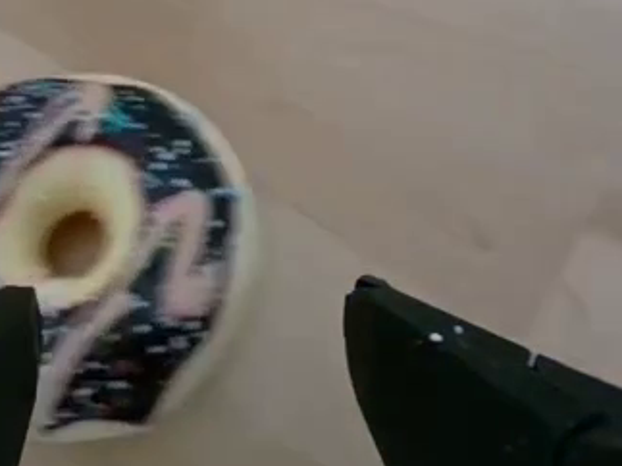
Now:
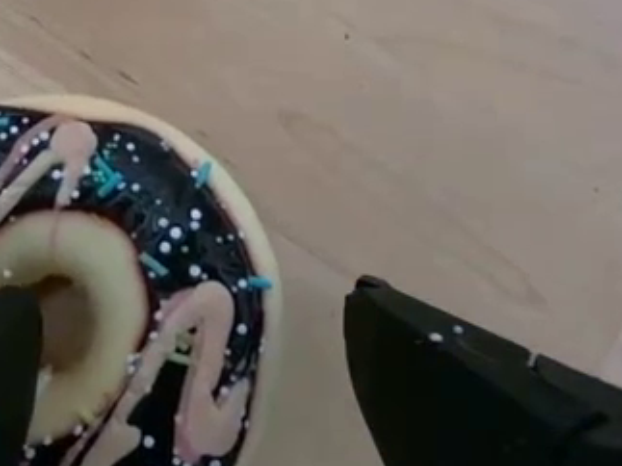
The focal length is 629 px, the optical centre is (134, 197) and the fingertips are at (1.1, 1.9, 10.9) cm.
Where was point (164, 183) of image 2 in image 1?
[159, 123]
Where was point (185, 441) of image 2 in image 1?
[170, 304]
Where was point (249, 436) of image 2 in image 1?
[225, 305]
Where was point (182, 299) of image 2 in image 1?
[169, 202]
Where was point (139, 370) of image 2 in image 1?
[135, 254]
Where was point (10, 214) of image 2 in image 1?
[47, 148]
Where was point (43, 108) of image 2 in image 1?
[74, 78]
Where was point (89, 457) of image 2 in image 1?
[98, 316]
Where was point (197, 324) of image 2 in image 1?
[181, 219]
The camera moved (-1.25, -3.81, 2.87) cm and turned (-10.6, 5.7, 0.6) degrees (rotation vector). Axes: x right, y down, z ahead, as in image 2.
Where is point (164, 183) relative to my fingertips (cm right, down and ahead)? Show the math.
Match in image 1: (159, 123)
Lens distortion: small
Corrected for the turn = (159, 123) rotated by (10.6, -5.7, -0.6) degrees = (94, 1)
Parallax in y = 1 - 183 = -182 px
Pixels from centre = 1 - 197 = -196 px
Depth = (focal length * move down - pixels from centre * move ahead) / parallax = (629 * (-3.81) - (-196) * 2.87) / (-182) = (-2396.49 - (-562.52)) / (-182) = -1833.97 / (-182) = 10.1 cm
Right of the camera = (x - centre x) * depth / focal length = (164 - 134) * 10.1 / 629 = 0.5 cm
Down from the camera = (y - centre y) * depth / focal length = (183 - 197) * 10.1 / 629 = -0.2 cm
From the fingertips = (right, down, depth) - fingertips = (0.5, -0.2, 10.1) - (1.1, 1.9, 10.9) = (-0.6, -2.1, -0.8) cm
Between the fingers? no
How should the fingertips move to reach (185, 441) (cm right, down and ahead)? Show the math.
Match in image 1: (170, 304)
Lens distortion: small
Corrected for the turn = (170, 304) rotated by (10.6, -5.7, -0.6) degrees = (108, 186)
Parallax in y = 186 - 441 = -255 px
Pixels from centre = 186 - 197 = -11 px
Depth = (focal length * move down - pixels from centre * move ahead) / parallax = (629 * (-3.81) - (-11) * 2.87) / (-255) = (-2396.49 - (-31.57)) / (-255) = -2364.92 / (-255) = 9.3 cm
Right of the camera = (x - centre x) * depth / focal length = (185 - 134) * 9.3 / 629 = 0.8 cm
Down from the camera = (y - centre y) * depth / focal length = (441 - 197) * 9.3 / 629 = 3.6 cm
From the fingertips = (right, down, depth) - fingertips = (0.8, 3.6, 9.3) - (1.1, 1.9, 10.9) = (-0.3, 1.7, -1.6) cm
Between the fingers? maybe
